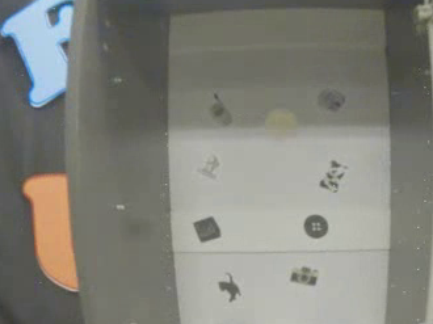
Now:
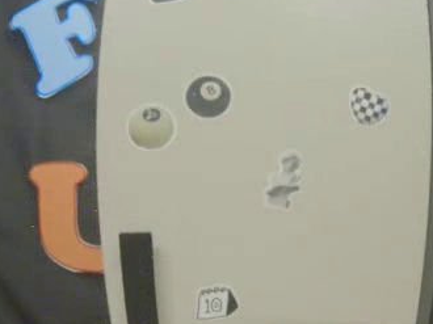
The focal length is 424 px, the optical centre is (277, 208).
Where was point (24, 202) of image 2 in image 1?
[19, 217]
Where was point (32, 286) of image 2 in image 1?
[29, 305]
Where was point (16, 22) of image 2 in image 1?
[7, 29]
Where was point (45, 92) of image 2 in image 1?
[37, 101]
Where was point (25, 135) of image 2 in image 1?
[19, 147]
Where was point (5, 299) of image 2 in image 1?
[3, 319]
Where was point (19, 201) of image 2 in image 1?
[14, 216]
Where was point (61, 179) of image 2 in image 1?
[53, 192]
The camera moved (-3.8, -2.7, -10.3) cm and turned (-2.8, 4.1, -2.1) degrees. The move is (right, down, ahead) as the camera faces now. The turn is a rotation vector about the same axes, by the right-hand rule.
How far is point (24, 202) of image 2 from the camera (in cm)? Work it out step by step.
In image 1: (19, 217)
Lens distortion: too large to triangulate
Depth ≈ 91.1 cm
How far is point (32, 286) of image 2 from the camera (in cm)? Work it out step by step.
In image 1: (29, 305)
Lens distortion: too large to triangulate
Depth ≈ 92.1 cm
